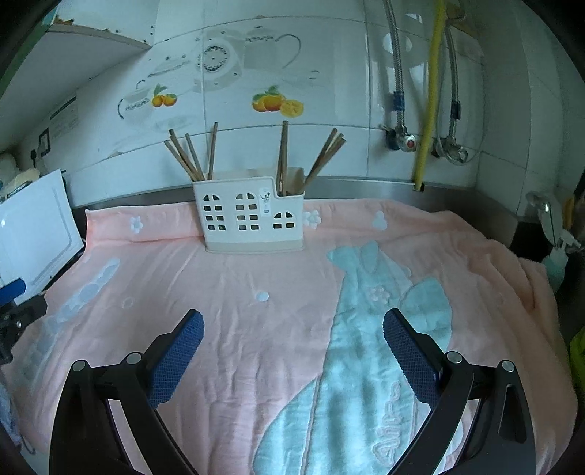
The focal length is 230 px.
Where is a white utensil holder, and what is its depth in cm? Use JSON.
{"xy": [244, 216], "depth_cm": 37.9}
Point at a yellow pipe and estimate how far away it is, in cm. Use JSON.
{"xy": [421, 174], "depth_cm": 41.6}
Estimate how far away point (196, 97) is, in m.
0.349
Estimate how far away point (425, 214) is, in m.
0.422
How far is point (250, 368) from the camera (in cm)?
21.8
